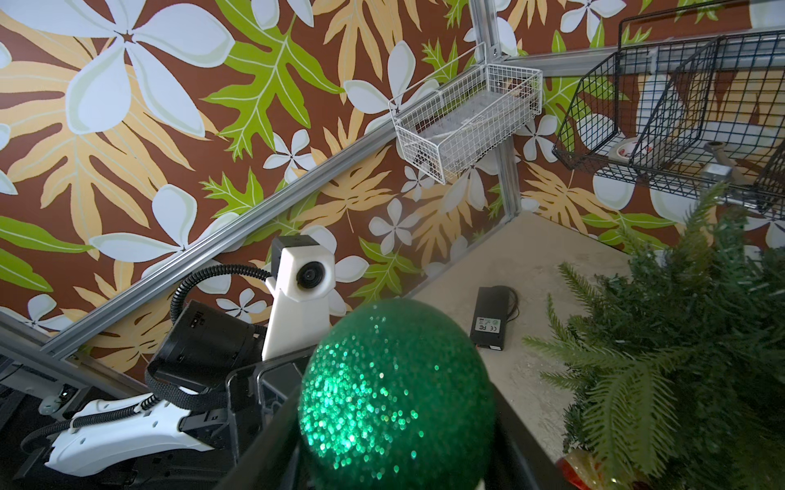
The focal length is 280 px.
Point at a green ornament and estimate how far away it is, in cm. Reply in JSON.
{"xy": [399, 410], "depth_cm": 6.2}
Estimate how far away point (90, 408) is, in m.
0.303
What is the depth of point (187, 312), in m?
0.215
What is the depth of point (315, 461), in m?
0.065
